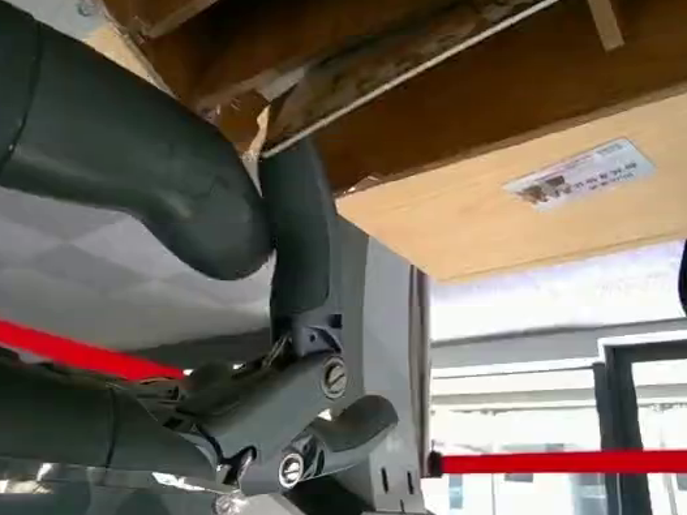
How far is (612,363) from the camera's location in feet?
11.059

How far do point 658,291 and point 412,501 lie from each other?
6.589ft

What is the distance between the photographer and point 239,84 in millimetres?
156

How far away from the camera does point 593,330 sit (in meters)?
3.260

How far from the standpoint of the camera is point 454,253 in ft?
1.784

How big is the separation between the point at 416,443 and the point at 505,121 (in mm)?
1388

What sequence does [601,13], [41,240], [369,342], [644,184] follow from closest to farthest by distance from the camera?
[601,13] < [644,184] < [369,342] < [41,240]

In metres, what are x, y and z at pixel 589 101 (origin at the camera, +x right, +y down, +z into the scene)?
(0.053, -0.034, 0.128)

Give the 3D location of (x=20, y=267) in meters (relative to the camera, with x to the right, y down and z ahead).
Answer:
(-1.721, 0.054, 2.847)

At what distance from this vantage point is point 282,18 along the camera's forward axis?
0.157 meters

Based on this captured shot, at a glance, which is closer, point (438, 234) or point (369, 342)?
point (438, 234)

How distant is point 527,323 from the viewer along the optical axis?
3257 millimetres

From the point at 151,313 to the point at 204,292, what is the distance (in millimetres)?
653

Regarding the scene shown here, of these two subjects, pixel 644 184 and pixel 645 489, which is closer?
pixel 644 184

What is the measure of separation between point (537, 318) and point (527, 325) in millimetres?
118

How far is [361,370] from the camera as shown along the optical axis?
4.087 feet

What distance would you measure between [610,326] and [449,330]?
870 millimetres

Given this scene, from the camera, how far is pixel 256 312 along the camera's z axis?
3.324 metres

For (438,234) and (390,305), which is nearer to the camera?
(438,234)

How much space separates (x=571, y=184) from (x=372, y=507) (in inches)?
34.54

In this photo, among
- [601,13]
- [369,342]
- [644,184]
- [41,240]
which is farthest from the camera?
[41,240]

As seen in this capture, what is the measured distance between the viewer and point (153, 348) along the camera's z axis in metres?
4.302

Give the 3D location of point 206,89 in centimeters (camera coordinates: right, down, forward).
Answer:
(-4.1, -5.0, 16.4)
